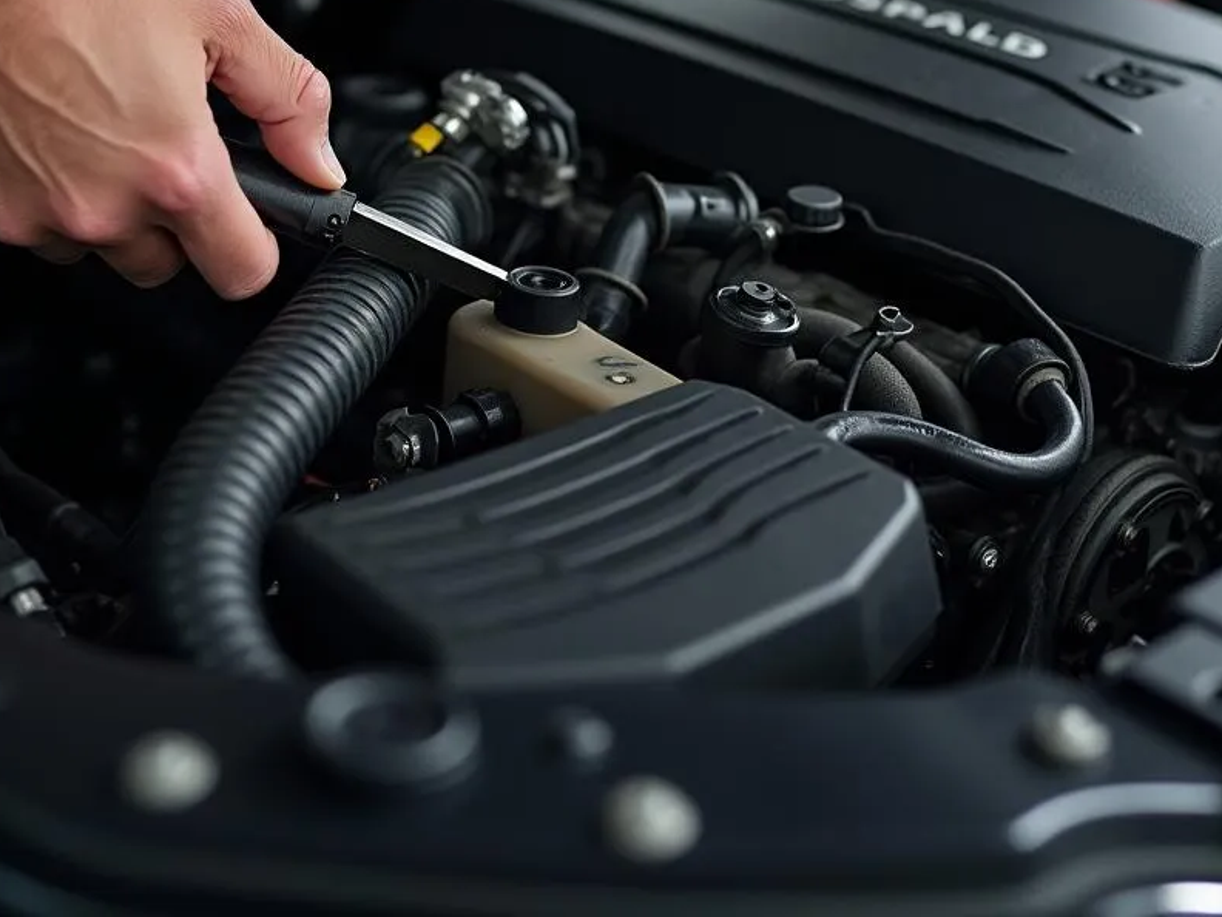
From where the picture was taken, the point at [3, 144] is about 1.2 metres away.
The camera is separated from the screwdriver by 1.3 metres.
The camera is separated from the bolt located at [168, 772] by 1.0 metres.
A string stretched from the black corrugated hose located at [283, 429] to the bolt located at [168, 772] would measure 0.3 metres.
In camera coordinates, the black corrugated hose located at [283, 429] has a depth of 1.2 metres.
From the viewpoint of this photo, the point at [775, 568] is 1.1 metres away.
